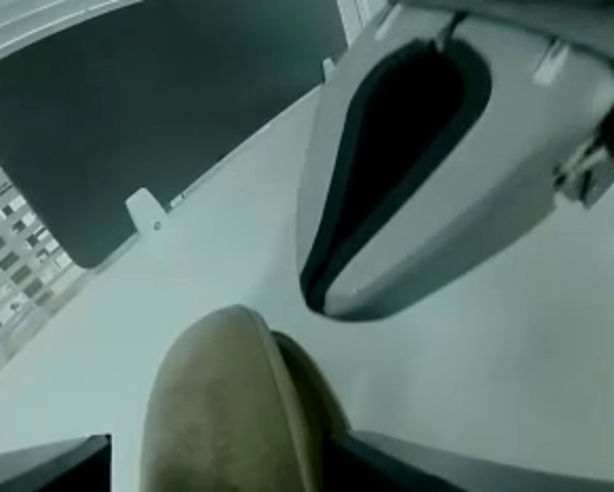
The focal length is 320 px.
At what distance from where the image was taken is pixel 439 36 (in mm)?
95

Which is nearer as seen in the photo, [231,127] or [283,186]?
[283,186]

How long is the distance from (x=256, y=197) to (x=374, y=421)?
28.8 centimetres

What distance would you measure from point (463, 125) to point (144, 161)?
0.366 meters

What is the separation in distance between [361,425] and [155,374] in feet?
0.510

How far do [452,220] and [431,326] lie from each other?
0.492 ft

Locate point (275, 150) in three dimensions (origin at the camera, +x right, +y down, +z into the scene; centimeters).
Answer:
(-4.4, -14.5, 48.0)

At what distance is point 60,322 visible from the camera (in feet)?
0.927

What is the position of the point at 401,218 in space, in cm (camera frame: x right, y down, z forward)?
(2.4, -0.7, 8.4)

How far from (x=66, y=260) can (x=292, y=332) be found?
0.294 m

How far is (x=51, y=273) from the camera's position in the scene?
298mm

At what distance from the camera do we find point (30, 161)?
23.5cm

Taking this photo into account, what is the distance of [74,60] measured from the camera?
0.255 m

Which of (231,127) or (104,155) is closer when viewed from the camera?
(104,155)

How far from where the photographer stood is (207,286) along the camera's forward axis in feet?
0.919

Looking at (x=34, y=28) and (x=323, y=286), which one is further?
(x=34, y=28)

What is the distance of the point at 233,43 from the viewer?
453 millimetres

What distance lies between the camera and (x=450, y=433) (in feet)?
0.498

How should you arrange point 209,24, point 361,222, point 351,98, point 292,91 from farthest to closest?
point 292,91, point 209,24, point 351,98, point 361,222

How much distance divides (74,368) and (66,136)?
240 millimetres

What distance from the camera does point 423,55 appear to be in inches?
3.92

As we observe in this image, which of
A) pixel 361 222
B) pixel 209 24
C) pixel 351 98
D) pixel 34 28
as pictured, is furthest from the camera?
pixel 209 24

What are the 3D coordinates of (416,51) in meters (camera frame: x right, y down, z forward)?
(0.038, -0.063, 0.100)
